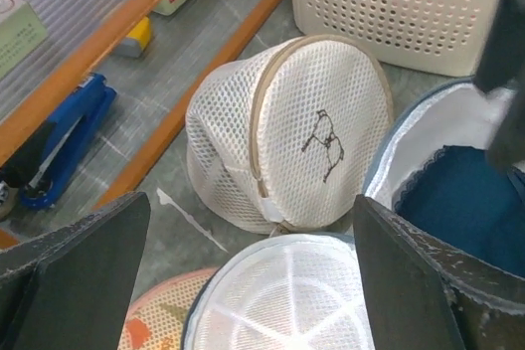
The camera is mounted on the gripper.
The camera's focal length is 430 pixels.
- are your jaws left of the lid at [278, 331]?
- yes
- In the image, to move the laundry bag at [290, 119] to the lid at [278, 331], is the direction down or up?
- down
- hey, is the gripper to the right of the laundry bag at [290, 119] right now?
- no
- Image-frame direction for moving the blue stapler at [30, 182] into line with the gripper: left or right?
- right
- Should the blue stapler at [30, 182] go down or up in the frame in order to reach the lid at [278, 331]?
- down
